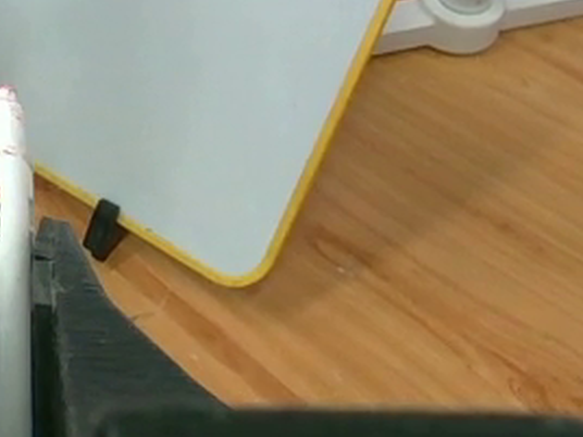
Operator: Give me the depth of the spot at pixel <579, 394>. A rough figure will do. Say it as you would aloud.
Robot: five hundred thirty-two millimetres
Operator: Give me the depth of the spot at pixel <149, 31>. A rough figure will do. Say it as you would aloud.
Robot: five hundred one millimetres
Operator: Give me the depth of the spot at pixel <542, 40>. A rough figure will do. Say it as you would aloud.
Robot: six hundred ninety-eight millimetres
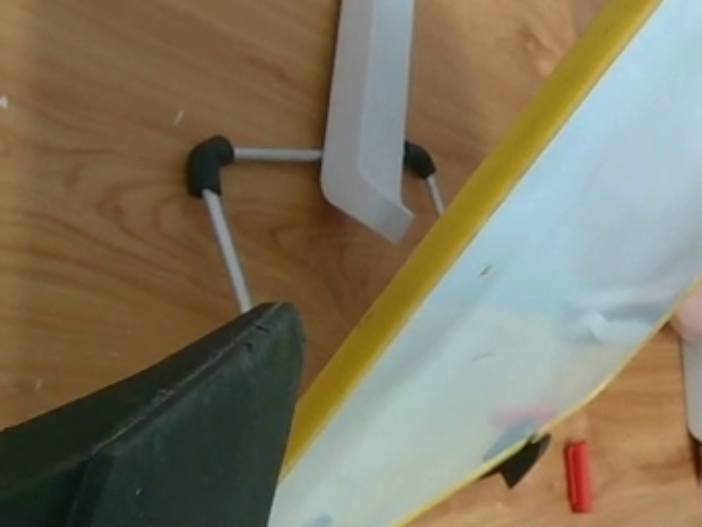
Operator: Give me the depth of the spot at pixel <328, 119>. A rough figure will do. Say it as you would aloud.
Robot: three hundred sixty-eight millimetres
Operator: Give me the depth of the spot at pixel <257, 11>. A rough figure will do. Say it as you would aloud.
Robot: three hundred fifty-three millimetres
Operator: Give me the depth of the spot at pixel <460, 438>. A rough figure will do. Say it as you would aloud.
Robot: two hundred eighty-six millimetres
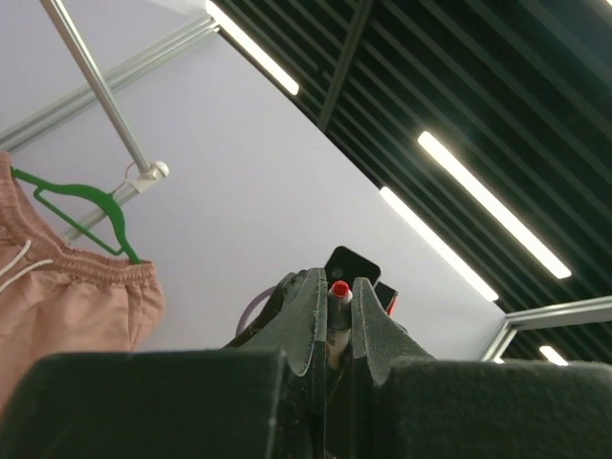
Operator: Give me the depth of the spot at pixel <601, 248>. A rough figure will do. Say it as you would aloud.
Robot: two thousand three hundred ninety-two millimetres
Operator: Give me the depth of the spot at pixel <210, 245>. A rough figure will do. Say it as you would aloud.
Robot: eight hundred seventy-one millimetres
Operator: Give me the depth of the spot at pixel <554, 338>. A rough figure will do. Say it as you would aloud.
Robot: three thousand three hundred thirty millimetres
